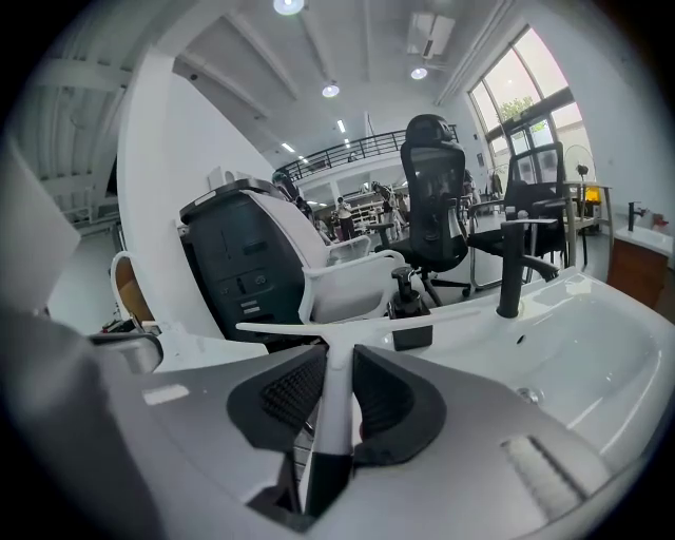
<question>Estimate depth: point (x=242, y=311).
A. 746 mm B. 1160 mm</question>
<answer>A</answer>
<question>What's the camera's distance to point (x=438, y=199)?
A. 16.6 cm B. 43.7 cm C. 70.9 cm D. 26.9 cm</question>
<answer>C</answer>
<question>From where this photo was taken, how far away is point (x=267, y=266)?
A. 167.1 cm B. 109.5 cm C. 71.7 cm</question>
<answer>C</answer>
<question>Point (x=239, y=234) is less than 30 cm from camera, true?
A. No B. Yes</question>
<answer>A</answer>
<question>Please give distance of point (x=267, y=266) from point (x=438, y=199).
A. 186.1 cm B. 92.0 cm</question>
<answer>B</answer>
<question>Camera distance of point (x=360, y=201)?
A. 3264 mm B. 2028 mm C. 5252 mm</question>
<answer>C</answer>
